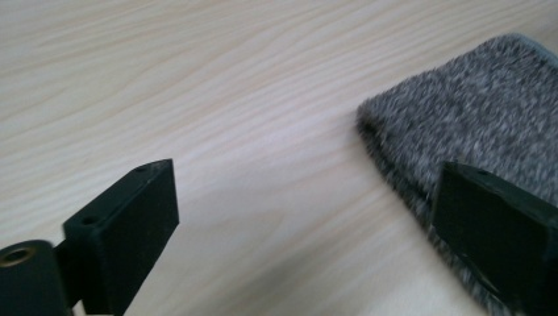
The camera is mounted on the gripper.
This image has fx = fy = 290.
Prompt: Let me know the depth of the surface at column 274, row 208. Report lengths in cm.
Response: ~15.8 cm

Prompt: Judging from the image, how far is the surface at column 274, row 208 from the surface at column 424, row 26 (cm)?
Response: ~19.3 cm

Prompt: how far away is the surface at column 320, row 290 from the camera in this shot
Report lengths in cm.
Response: ~14.1 cm

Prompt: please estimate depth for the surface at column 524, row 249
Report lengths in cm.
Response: ~6.4 cm

